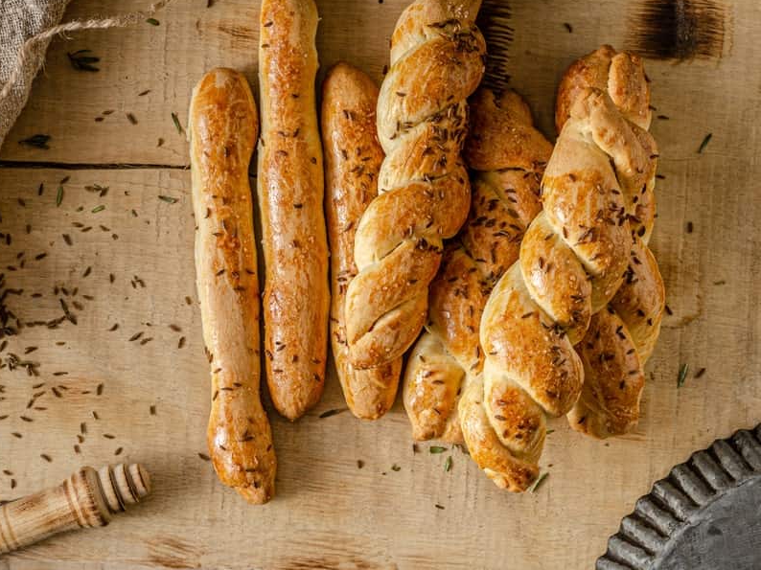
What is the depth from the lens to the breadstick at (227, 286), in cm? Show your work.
Edge pixels: (219, 67), (244, 499)
Real span across the line of sight ≈ 18.6 cm
Apparent span = √((244 - 219)² + (499 - 67)²) = 433 px
Focal length ≈ 1650 px
Depth = focal length × real span / apparent span = 1650 × 18.6 / 433 = 70.9 cm
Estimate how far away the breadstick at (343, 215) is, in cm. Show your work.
Edge pixels: (339, 62), (373, 419)
Real span across the line of sight ≈ 15.3 cm
Apparent span = √((373 - 339)² + (419 - 62)²) = 359 px
Depth = focal length × real span / apparent span = 1650 × 15.3 / 359 = 70.3 cm
